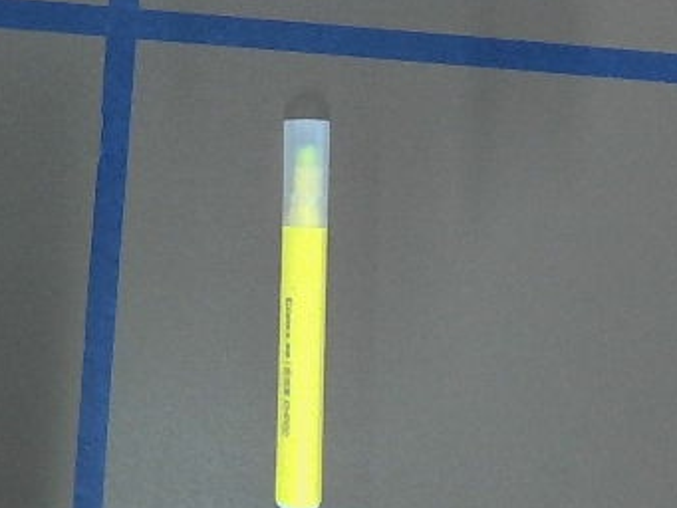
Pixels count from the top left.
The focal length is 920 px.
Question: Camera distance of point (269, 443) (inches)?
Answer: 12.5 in, roughly.

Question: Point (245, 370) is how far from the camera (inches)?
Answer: It's about 12.4 in away.

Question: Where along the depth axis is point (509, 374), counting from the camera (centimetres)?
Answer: About 32.7 cm from the camera.

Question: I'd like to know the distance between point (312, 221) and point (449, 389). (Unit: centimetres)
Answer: Just about 7.6 cm.

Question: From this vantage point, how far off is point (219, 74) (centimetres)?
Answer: That's 30.6 cm.

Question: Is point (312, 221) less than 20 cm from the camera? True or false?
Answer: False.

